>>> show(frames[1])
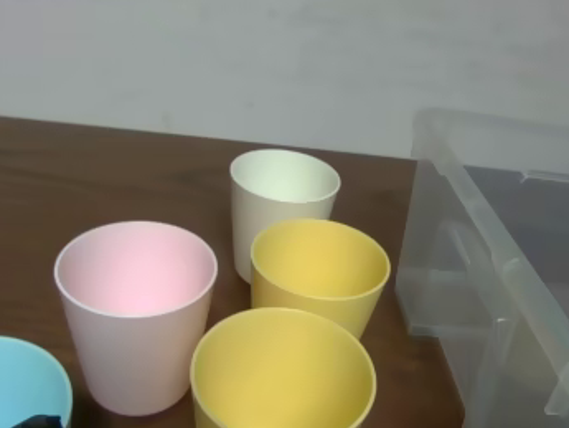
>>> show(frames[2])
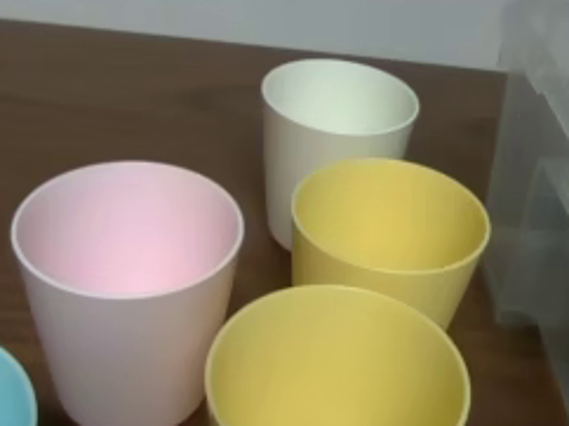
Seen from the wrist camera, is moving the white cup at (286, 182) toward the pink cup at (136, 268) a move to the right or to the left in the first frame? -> Left
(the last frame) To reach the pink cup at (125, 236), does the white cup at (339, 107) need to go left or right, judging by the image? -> Left
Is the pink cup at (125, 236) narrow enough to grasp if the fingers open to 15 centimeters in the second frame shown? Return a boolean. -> True
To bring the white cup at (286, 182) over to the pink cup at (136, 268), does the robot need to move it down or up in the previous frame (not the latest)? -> Down
